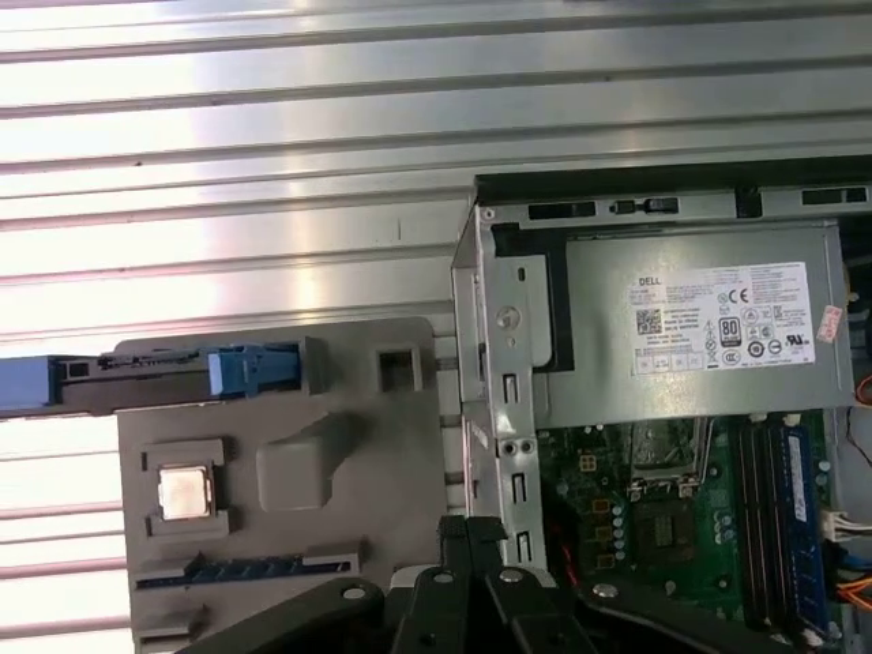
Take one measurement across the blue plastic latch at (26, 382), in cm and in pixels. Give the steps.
Physical size ≈ 2.0 cm
Edges: (25, 359), (29, 407)
Size in pixels = √((29 - 25)² + (407 - 359)²) = 48 px
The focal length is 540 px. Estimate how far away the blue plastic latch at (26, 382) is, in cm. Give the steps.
Distance from the camera = focal length × physical size / size in pixels = 540 × 2.0 / 48 = 22.5 cm
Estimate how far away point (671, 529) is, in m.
0.357
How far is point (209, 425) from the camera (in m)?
0.362
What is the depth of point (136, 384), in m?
0.220
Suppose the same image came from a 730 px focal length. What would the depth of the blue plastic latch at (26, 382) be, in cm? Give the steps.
Distance from the camera = focal length × physical size / size in pixels = 730 × 2.0 / 48 = 30.4 cm
